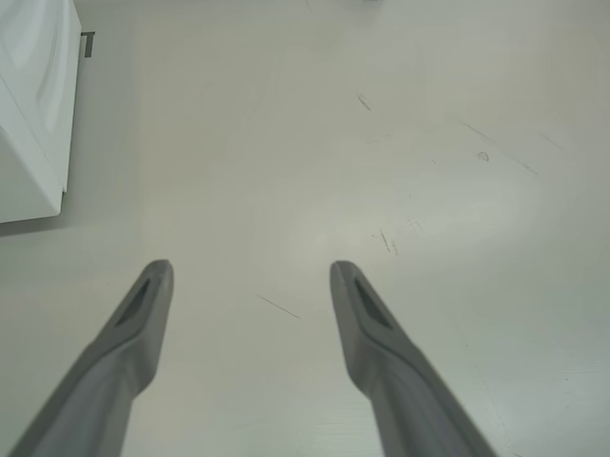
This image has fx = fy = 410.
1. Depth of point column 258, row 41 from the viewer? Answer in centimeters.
~76.0 centimeters.
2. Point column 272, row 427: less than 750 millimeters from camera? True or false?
True.
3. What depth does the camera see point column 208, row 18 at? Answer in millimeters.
~785 millimeters.
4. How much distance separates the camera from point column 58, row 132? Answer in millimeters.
~484 millimeters.
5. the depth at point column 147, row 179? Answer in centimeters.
~53.5 centimeters.
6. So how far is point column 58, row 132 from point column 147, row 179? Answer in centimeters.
~12.5 centimeters.
